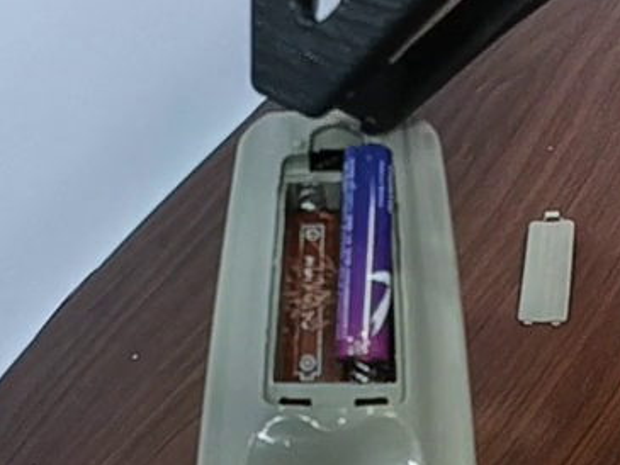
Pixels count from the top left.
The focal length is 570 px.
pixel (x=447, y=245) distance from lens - 10.8 centimeters.
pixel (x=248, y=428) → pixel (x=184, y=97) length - 46.5 centimeters.
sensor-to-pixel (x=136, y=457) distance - 30.7 centimeters.
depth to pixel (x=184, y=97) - 51.5 centimeters.
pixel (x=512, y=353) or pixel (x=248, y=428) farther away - Pixel (x=512, y=353).
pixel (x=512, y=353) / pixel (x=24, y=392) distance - 36.8 centimeters.
